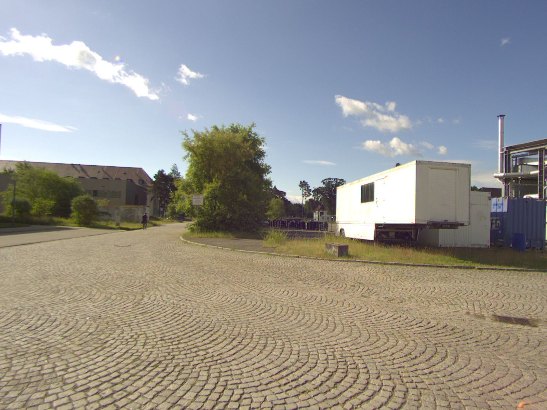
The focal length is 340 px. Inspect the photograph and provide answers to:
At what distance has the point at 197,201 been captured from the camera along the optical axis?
80.6 feet

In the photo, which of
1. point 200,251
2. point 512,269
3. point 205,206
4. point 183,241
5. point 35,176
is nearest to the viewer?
point 512,269

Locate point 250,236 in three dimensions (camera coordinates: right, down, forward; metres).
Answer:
(-1.59, 2.09, 23.38)

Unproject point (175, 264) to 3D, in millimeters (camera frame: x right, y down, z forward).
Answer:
(-2928, 1737, 10285)

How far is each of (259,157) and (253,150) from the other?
2.87 m

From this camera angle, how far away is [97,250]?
43.5 feet

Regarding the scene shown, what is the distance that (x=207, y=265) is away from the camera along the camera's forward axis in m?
10.6

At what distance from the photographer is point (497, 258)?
481 inches

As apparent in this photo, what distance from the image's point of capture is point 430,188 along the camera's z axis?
1331 cm

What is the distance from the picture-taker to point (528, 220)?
17587 millimetres

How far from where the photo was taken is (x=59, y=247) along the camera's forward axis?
1382 cm

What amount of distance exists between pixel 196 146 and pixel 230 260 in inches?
641

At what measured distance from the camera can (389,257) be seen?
12659mm

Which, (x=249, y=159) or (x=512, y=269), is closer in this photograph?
(x=512, y=269)

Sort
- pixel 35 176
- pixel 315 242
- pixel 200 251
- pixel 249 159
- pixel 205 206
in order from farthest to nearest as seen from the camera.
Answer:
pixel 35 176 → pixel 249 159 → pixel 205 206 → pixel 315 242 → pixel 200 251

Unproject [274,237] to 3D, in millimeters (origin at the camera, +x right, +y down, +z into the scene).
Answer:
(71, 1714, 18119)

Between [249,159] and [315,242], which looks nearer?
[315,242]

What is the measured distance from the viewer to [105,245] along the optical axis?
15495 millimetres

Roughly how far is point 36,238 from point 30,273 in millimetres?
10925

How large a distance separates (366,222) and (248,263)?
8778 millimetres

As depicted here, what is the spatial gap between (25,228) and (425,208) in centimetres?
2613

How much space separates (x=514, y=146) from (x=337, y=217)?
1413cm

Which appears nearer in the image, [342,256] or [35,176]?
[342,256]
